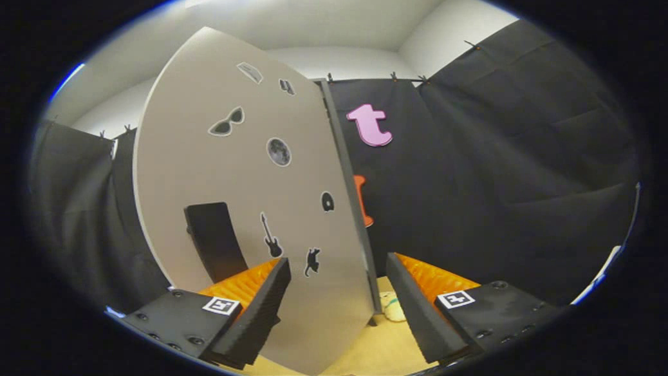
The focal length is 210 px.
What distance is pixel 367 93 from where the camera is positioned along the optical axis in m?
1.035

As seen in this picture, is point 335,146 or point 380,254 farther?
point 380,254

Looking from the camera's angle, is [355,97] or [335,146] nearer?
[335,146]

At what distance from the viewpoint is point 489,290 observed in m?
0.072

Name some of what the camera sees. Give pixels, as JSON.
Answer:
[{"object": "dark handle", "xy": [215, 239]}, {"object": "cabinet door", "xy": [252, 205]}]

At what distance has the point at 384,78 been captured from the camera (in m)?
1.065

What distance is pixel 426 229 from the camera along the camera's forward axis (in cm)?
97.5

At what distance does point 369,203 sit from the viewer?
965 mm

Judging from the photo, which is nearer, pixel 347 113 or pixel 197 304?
pixel 197 304

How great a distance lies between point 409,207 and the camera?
0.981 metres

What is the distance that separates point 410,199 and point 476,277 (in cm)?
62.4

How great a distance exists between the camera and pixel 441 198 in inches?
39.17

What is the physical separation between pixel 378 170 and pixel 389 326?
759mm

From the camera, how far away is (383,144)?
3.271ft

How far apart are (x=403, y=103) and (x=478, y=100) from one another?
16.68 inches

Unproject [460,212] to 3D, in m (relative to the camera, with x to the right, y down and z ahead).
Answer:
(0.669, 0.150, 0.968)

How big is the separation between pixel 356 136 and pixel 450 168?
1.789 feet

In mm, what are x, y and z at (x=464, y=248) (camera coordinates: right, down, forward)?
(694, 366, 922)
